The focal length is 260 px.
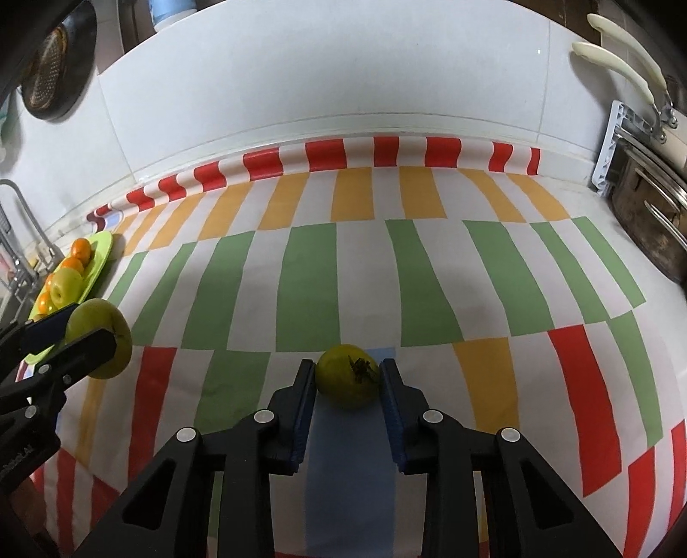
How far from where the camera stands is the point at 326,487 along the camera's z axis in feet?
0.32

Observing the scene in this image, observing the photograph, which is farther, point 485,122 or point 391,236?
point 485,122

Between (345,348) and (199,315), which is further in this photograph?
(199,315)

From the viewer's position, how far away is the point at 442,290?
6.43 inches

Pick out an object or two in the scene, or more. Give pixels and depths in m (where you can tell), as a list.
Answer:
- tap (34, 219)
- striped cloth (309, 274): 0.181 m

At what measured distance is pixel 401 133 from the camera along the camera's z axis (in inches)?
10.05

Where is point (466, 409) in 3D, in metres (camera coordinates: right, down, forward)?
(0.060, 0.057, 0.115)

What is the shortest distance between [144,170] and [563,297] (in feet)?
1.69

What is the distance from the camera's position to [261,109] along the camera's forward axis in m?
0.24

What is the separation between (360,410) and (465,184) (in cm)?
25.0

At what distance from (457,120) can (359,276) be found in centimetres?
24.5

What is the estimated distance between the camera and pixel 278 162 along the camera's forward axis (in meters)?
0.27

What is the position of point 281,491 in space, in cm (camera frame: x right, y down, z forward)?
(-3.1, 9.2, 9.6)

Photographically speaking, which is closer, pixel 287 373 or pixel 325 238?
pixel 287 373

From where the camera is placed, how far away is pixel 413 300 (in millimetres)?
161

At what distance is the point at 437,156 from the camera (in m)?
0.27

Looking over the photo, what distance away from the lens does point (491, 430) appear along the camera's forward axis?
0.344 feet

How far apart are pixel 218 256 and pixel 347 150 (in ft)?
0.59
